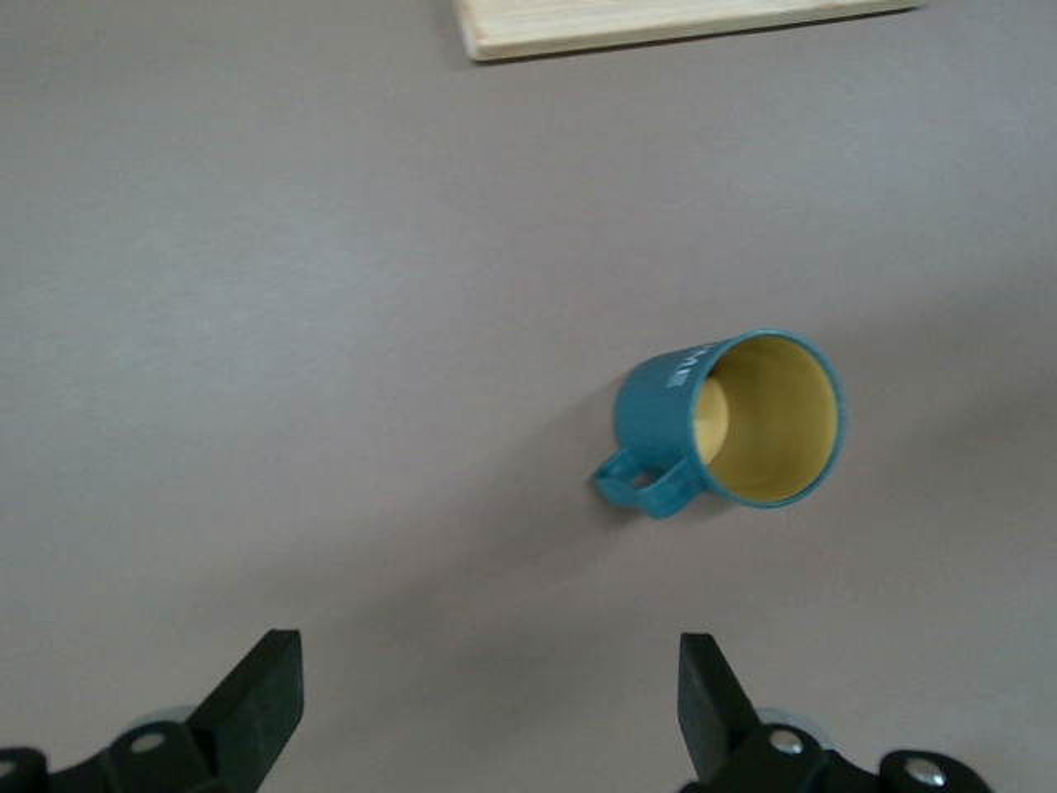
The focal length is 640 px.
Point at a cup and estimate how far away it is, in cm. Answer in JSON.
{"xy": [735, 420], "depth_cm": 36.3}
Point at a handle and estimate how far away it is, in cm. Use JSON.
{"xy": [677, 486], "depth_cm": 29.4}
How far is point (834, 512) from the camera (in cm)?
41.1
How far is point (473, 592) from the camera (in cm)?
34.5
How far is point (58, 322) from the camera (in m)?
0.293
